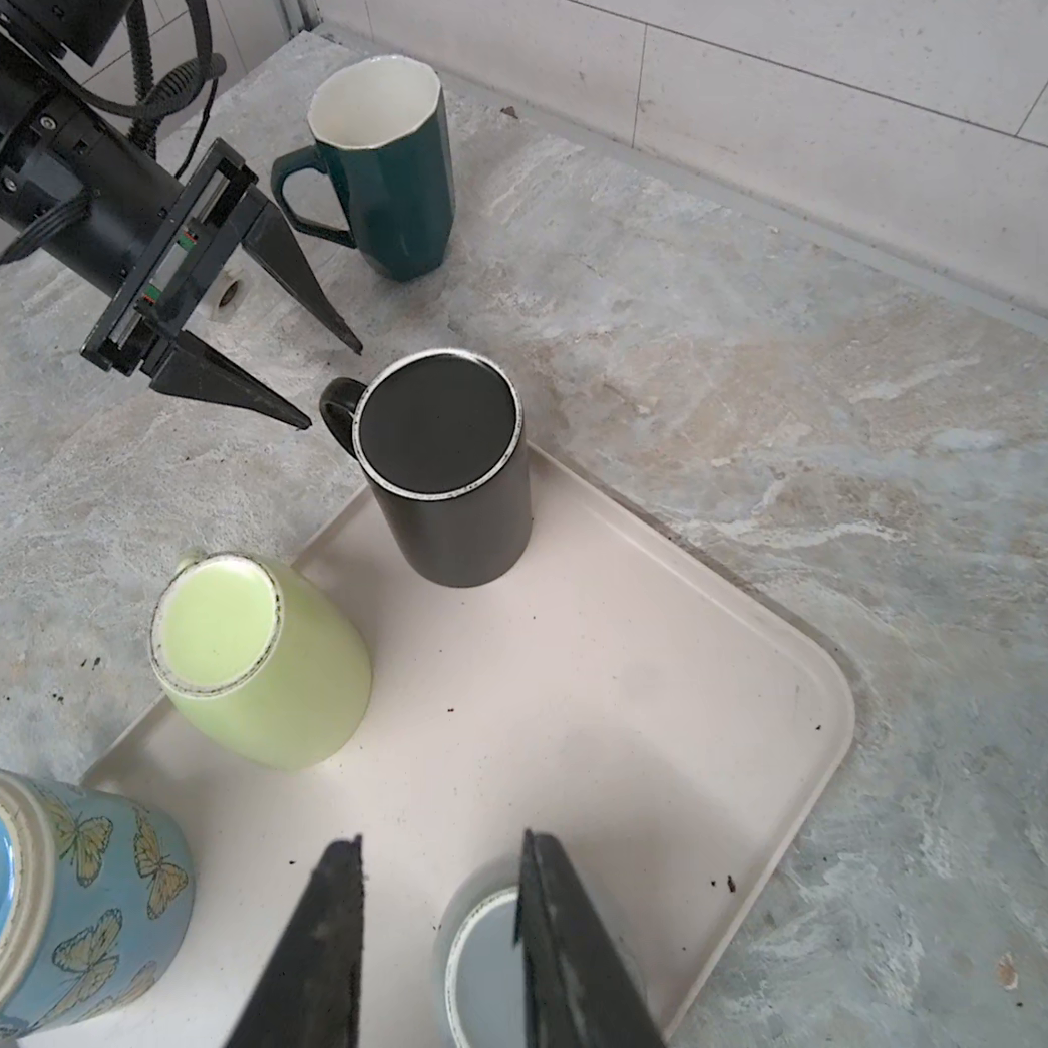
Question: With depth measured from the camera, does `depth(the grey mug located at (480, 959)) > depth(the teal mug located at (387, 168))` hold? Format: JSON
Answer: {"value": "no"}

Question: Pulled directly away from the camera, would the teal mug located at (387, 168) lead the way ahead of the grey mug located at (480, 959)? Format: JSON
Answer: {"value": "yes"}

